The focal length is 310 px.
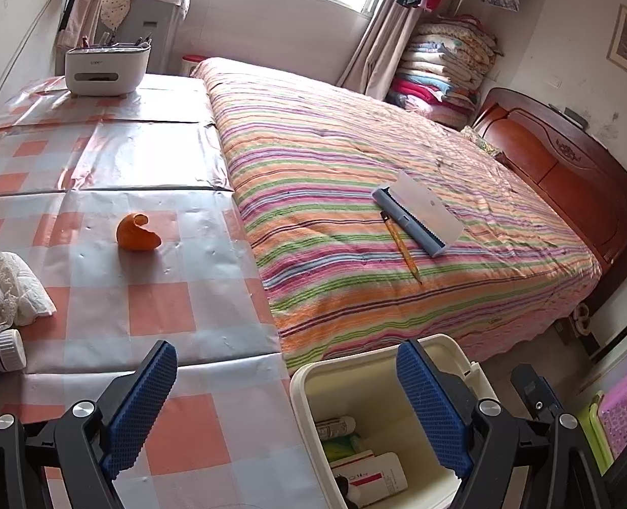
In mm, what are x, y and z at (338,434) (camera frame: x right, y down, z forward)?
(42, 266, 407)

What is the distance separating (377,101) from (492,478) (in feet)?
5.686

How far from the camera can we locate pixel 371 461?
1.059 ft

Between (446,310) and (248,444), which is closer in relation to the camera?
(248,444)

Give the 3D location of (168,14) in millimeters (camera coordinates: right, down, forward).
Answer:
(-844, -1508, 1344)

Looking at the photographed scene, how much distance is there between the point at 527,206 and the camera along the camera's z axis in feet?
3.934

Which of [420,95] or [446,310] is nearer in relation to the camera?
[446,310]

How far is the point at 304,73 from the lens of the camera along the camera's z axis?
8.196 feet

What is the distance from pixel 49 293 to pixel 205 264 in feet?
0.524

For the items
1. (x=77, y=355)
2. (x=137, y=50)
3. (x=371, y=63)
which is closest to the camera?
(x=77, y=355)

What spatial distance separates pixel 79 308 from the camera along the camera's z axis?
20.7 centimetres

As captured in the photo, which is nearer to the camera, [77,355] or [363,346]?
[77,355]

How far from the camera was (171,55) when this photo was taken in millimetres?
1950

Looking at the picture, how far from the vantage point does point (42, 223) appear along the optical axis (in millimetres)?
248

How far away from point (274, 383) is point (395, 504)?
220 mm

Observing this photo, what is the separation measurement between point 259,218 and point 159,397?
13.61 inches

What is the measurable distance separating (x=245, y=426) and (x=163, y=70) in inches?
91.45

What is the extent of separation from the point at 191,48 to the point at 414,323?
2621mm

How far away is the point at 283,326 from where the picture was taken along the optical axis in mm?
319

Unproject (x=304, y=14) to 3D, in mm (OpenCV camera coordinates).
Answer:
(-23, -2062, 2093)

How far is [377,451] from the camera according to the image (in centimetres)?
39.5

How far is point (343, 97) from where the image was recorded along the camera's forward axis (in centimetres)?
121.3

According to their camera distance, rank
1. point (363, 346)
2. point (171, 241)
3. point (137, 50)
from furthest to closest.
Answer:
point (137, 50), point (363, 346), point (171, 241)
